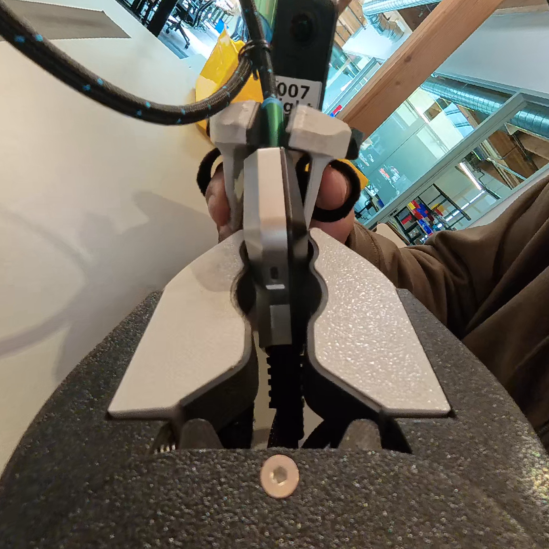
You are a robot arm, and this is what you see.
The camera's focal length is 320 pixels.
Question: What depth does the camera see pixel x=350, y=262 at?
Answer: The camera is 10.5 cm from pixel x=350, y=262.

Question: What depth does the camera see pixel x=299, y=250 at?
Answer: The camera is 10.2 cm from pixel x=299, y=250.

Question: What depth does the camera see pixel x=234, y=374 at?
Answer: The camera is 7.1 cm from pixel x=234, y=374.

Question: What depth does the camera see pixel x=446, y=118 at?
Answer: The camera is 423.6 cm from pixel x=446, y=118.

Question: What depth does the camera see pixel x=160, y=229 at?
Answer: The camera is 23.9 cm from pixel x=160, y=229.

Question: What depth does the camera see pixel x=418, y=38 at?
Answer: The camera is 147.4 cm from pixel x=418, y=38.

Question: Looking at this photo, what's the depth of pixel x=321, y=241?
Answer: Estimated at 11.7 cm.

